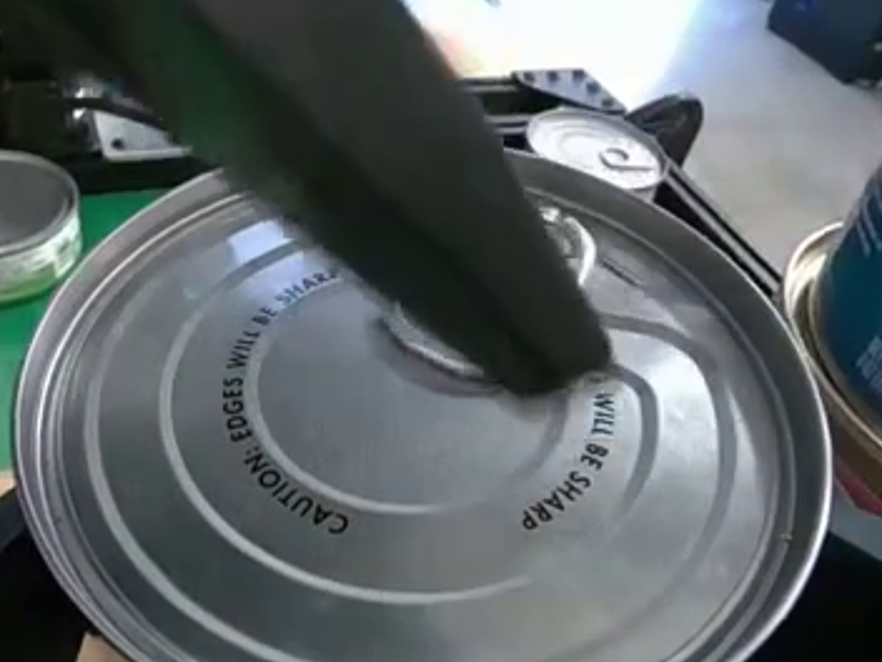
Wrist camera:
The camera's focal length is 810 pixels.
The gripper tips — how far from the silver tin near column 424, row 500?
0.032 m
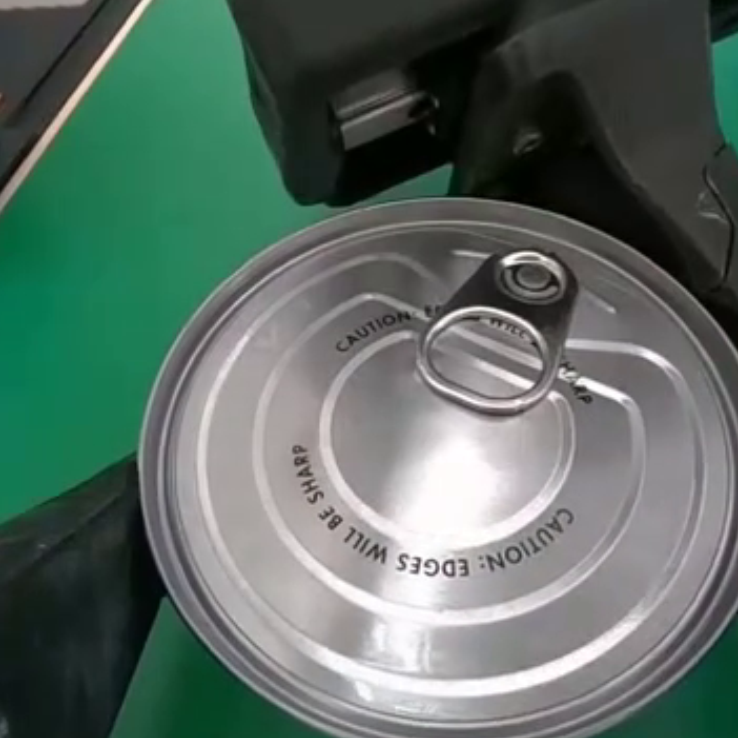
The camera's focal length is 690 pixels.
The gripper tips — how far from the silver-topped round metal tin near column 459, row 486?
0.015 m
